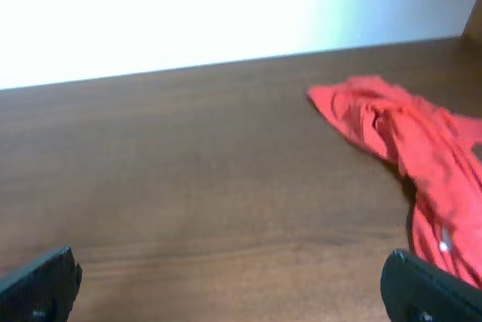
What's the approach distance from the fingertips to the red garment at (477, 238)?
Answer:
Approximately 16.7 cm
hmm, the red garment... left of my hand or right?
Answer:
Right
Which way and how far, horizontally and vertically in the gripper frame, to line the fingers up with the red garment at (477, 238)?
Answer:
Right 22.7 cm and down 13.2 cm
